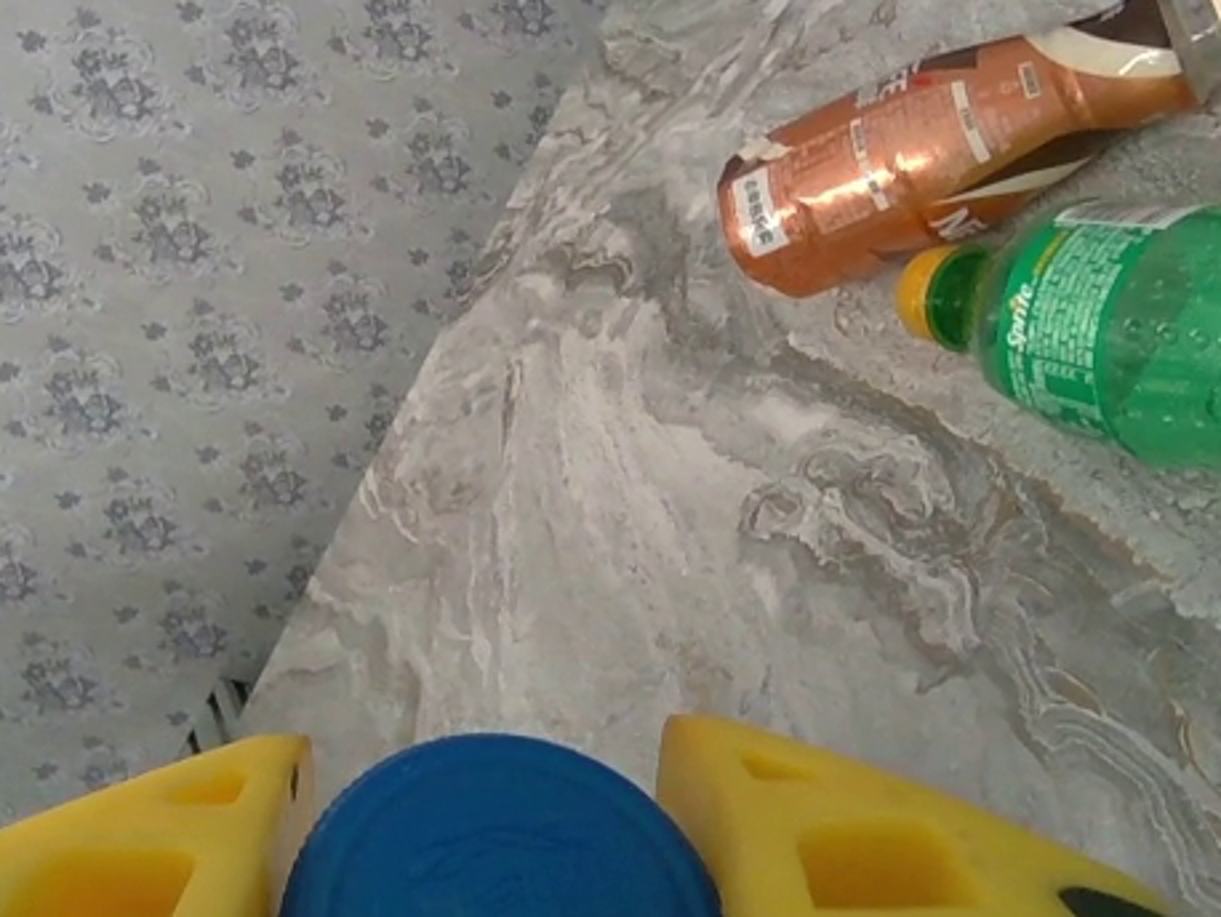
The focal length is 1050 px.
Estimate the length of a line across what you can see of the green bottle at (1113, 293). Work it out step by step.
Physical size ≈ 5.4 cm
Edges: (1108, 438), (1117, 206)
Apparent size = √((1117 - 1108)² + (438 - 206)²) = 232 px
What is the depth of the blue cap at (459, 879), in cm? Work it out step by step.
Physical size ≈ 2.8 cm
Edges: (291, 879), (710, 879)
Apparent size = 710 - 291 = 419 px
Distance = focal length · physical size / apparent size = 1050 · 2.8 / 419 = 7.0 cm
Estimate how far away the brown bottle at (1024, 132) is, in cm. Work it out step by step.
Physical size ≈ 4.6 cm
Edges: (987, 46), (1048, 188)
Apparent size = √((1048 - 987)² + (188 - 46)²) = 155 px
Distance = focal length · physical size / apparent size = 1050 · 4.6 / 155 = 31.2 cm
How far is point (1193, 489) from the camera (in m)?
0.257
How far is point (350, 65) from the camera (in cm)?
63.2
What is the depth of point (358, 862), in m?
0.071
